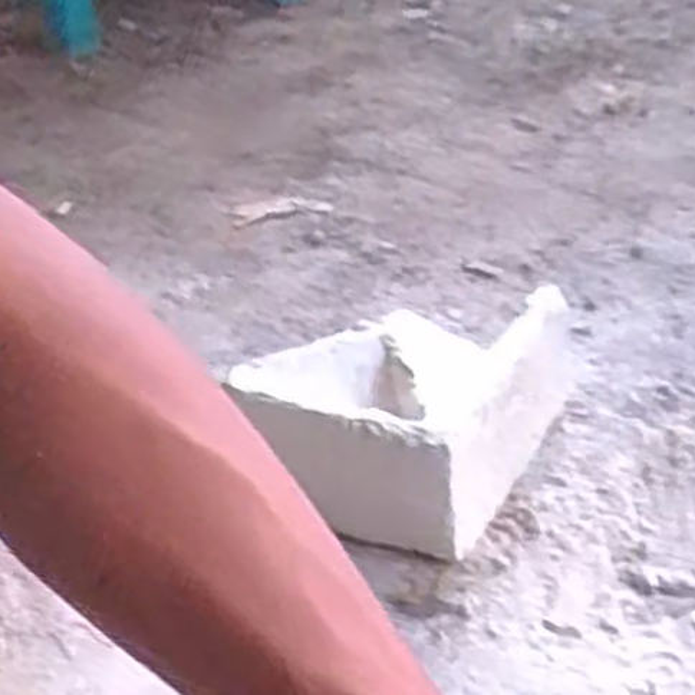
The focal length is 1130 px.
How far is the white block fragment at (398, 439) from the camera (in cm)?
78.6
